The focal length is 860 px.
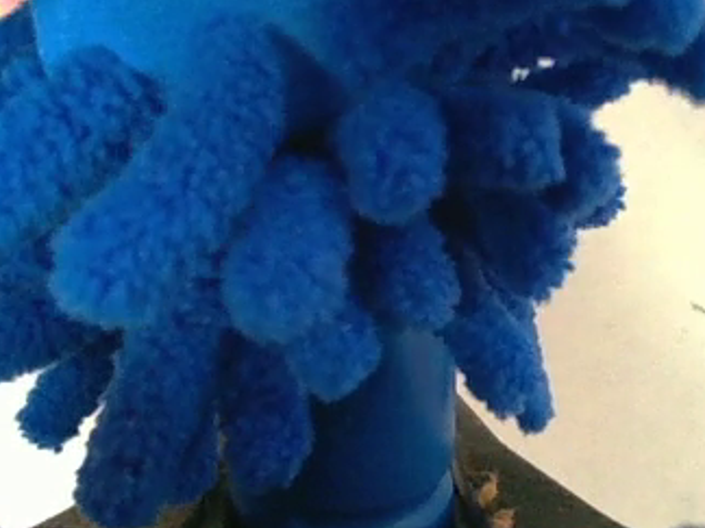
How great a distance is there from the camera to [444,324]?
82 millimetres

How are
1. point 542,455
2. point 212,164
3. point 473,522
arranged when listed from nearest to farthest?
point 212,164 → point 473,522 → point 542,455

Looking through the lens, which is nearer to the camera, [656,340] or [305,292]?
[305,292]

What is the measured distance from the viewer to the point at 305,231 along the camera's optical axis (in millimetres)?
67

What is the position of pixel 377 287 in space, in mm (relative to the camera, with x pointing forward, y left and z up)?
(73, -2, -2)

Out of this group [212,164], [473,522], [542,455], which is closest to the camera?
[212,164]

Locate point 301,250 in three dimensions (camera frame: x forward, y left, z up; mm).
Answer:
(66, 4, 1)

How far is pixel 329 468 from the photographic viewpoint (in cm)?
8.5

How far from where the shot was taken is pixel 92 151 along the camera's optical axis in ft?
0.22

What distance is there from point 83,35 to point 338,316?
0.101 feet

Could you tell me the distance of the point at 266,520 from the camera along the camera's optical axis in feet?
0.29

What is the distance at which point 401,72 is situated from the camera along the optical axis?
7.0cm

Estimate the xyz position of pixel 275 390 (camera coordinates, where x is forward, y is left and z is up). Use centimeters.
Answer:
(7.6, 0.7, -1.1)

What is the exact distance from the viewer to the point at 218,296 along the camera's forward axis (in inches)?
2.70

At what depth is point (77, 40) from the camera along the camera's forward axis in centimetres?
7.0

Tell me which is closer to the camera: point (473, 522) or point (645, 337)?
point (473, 522)

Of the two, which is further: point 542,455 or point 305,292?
point 542,455

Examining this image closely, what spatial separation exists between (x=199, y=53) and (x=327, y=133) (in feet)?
0.04

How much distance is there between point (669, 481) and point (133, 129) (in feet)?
0.60

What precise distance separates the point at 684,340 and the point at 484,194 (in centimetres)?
16.2

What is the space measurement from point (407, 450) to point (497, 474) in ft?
0.05

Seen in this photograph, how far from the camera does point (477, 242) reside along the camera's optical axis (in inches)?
3.10
